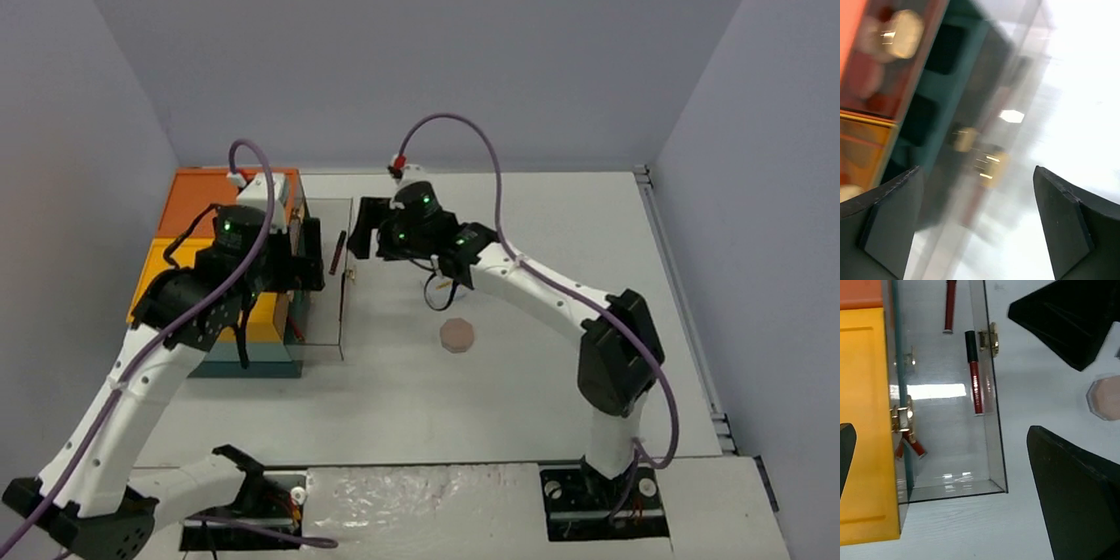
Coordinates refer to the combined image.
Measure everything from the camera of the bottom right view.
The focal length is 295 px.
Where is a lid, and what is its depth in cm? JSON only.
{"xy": [940, 463], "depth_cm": 43.0}
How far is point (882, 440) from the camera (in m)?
0.20
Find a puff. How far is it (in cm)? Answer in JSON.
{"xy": [1113, 398], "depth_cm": 42.7}
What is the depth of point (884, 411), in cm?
20.4
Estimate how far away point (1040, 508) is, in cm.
43.2
